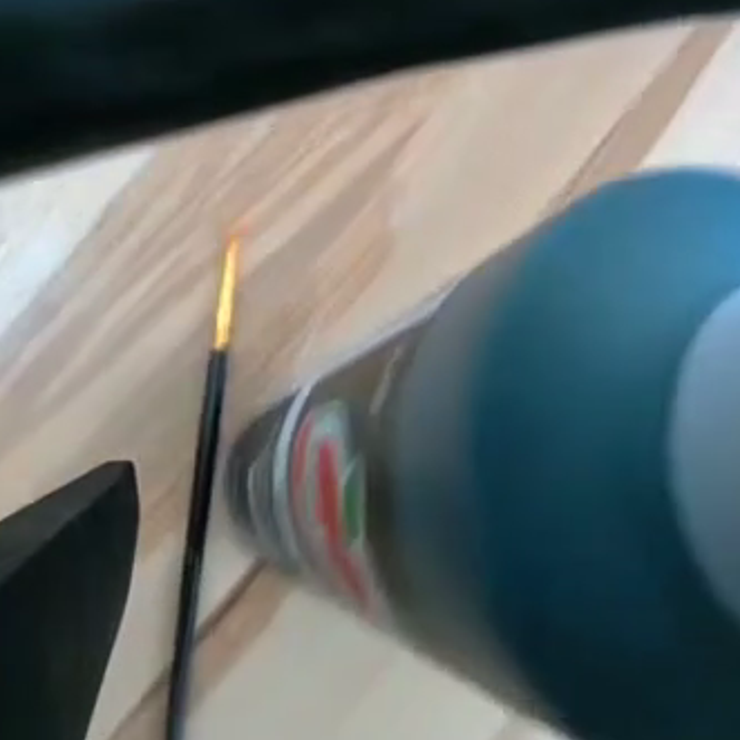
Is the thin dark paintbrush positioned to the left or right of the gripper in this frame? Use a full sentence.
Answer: Compared with the jaws, the thin dark paintbrush is off to the left.
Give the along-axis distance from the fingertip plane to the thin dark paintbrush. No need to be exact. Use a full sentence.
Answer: Measured along the approach axis, the fingertips are short of the thin dark paintbrush by 70 millimeters.
